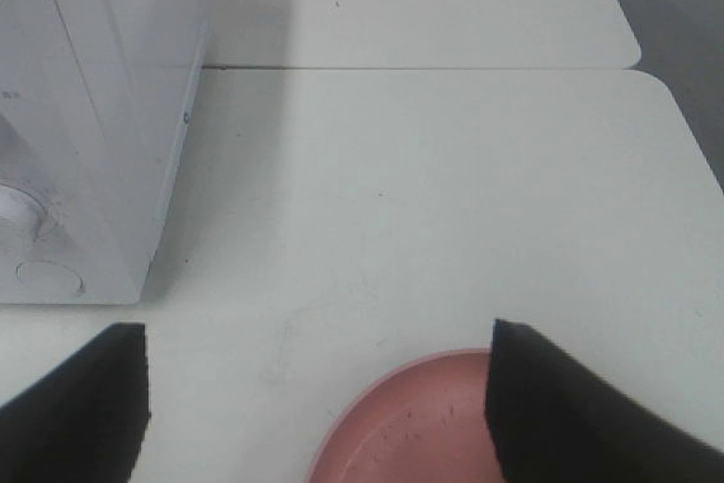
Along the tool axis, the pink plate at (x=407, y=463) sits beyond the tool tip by 16cm.
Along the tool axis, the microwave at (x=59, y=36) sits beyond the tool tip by 18cm.
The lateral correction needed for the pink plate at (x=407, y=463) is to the right.
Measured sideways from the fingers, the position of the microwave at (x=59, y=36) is 11cm left.
